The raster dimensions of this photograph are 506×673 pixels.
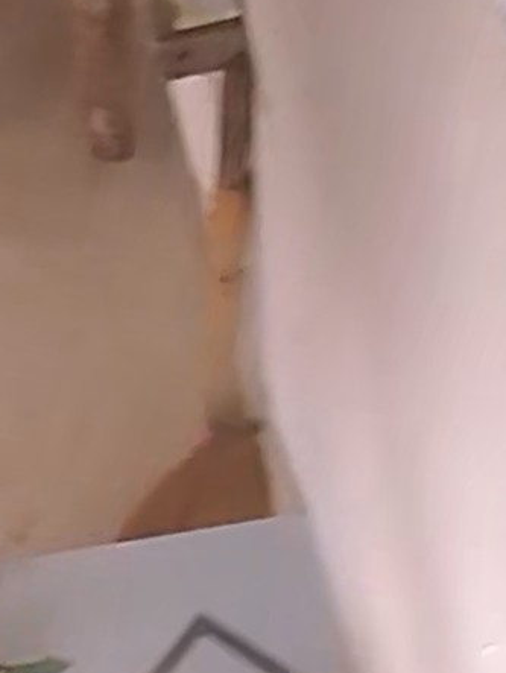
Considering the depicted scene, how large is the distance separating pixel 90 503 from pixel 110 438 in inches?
3.97

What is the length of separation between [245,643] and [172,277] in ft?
2.55

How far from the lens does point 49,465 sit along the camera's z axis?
146.3 centimetres

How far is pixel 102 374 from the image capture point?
4.984 feet

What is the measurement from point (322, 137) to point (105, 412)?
33.86 inches

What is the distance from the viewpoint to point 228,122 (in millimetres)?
886

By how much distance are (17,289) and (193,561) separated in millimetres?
723

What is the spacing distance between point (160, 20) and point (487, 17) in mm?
525

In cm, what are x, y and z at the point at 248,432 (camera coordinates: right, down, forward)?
(-0.6, 11.2, 130.4)

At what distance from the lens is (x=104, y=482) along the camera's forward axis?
4.730 ft

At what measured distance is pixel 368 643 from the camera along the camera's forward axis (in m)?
0.88

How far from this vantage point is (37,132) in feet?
5.56

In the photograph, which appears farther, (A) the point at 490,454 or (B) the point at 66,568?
(B) the point at 66,568

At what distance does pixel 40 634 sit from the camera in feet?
3.05

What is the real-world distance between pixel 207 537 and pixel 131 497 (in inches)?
17.80

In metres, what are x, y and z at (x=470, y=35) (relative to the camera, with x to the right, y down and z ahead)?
(0.070, -0.097, 0.368)

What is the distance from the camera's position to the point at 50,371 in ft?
5.02

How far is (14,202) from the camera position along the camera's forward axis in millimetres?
1685

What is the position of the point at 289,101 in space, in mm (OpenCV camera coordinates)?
(24, -157, 752)
